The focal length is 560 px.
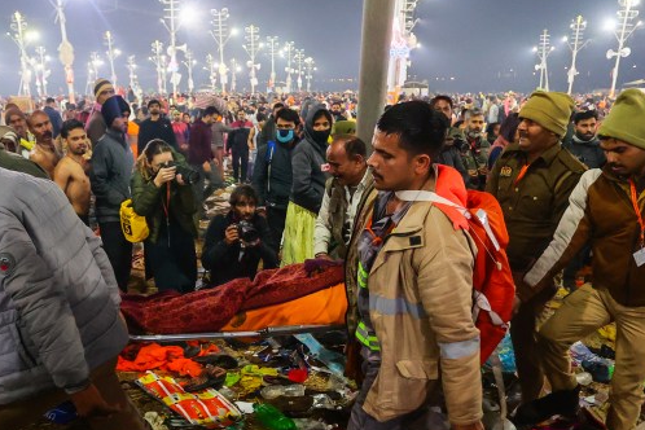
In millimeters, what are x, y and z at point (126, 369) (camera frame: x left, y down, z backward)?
(1778, 1395, -4724)

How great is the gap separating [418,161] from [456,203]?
0.26m

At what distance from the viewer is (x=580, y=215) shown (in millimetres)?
3771

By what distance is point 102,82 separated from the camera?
8.21 meters

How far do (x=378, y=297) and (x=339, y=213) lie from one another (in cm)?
257

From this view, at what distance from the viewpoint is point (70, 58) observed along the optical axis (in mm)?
32389

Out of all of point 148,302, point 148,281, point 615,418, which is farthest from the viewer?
point 148,281

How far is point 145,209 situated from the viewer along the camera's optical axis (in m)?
5.48

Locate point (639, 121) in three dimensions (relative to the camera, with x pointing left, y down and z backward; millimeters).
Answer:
(-1745, -502, -3516)

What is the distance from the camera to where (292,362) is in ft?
16.8

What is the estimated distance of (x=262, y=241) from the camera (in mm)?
5871

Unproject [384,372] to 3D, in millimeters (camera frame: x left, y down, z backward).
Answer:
(-275, 735, -2589)

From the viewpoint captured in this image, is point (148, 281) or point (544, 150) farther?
point (148, 281)

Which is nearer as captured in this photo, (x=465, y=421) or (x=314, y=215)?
(x=465, y=421)

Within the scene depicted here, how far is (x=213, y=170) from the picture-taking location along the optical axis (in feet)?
44.3

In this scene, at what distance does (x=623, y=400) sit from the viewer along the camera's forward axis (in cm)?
381

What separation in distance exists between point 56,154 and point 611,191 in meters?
5.39

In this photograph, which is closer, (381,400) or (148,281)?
(381,400)

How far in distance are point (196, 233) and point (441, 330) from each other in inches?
155

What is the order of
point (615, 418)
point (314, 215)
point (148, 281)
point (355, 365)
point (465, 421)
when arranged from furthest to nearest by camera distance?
point (148, 281)
point (314, 215)
point (615, 418)
point (355, 365)
point (465, 421)

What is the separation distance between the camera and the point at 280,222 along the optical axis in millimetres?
7421

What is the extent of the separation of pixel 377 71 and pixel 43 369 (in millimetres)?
5898

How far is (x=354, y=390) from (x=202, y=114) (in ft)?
32.8
